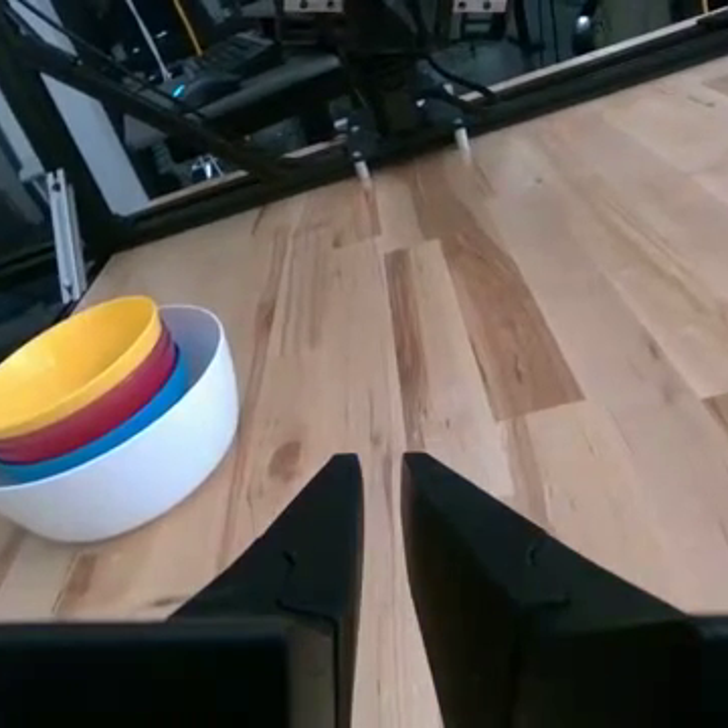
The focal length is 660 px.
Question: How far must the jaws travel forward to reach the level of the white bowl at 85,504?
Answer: Approximately 16.6 centimeters.

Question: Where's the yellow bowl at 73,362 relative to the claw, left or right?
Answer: Left.

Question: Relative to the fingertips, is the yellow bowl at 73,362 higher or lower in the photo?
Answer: Higher.

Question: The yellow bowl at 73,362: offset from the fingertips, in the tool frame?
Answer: Left 16.1 centimeters, down 8.1 centimeters, forward 27.3 centimeters.

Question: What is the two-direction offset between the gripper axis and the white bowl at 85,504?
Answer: Left 12.2 centimeters, down 11.1 centimeters.

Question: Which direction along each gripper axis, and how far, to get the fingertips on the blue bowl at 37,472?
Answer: Left 15.0 centimeters, down 10.4 centimeters, forward 18.3 centimeters.

